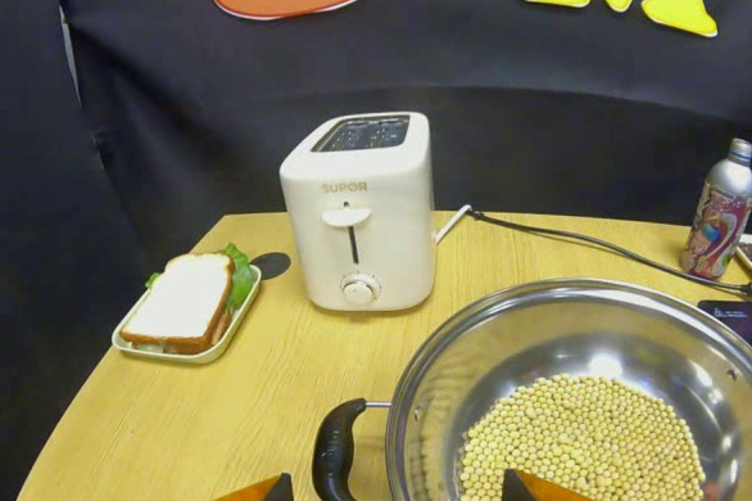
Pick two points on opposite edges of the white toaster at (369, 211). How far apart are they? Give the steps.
Actual size ≈ 11.2 cm
Endpoints: (290, 217), (432, 208)
Apparent size = sqrt((432 - 290)^2 + (217 - 208)^2) = 142 px
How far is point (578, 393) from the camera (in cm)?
28.4
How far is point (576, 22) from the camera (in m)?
0.41
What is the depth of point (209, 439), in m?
0.27
